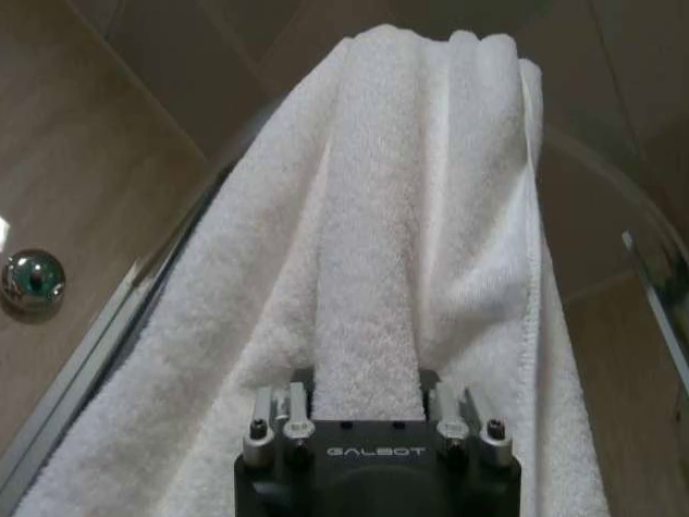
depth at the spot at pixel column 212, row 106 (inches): 36
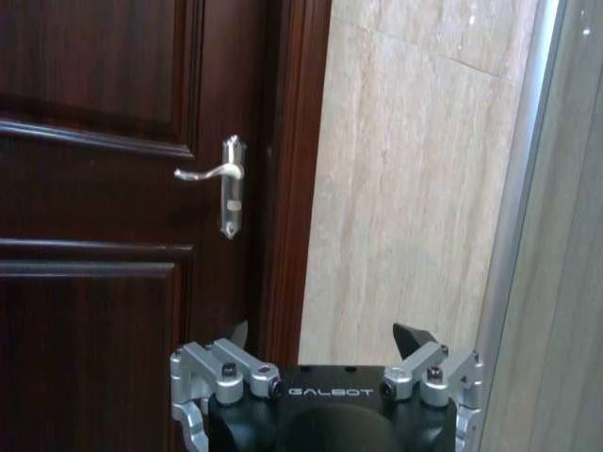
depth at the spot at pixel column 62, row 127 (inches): 18
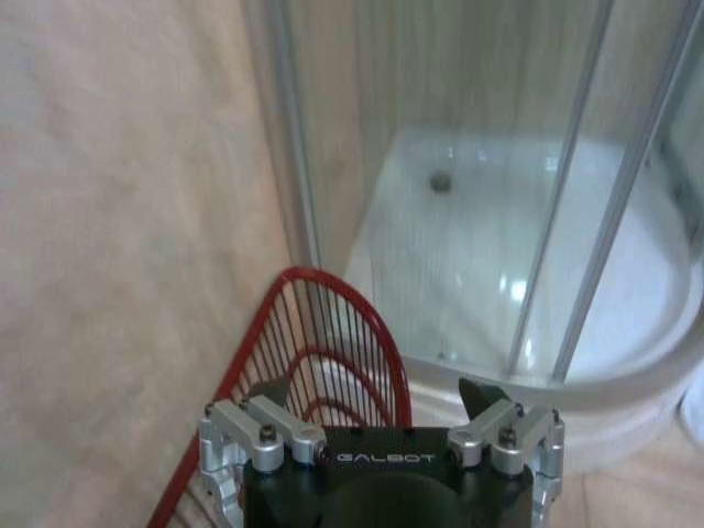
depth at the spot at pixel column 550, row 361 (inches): 24
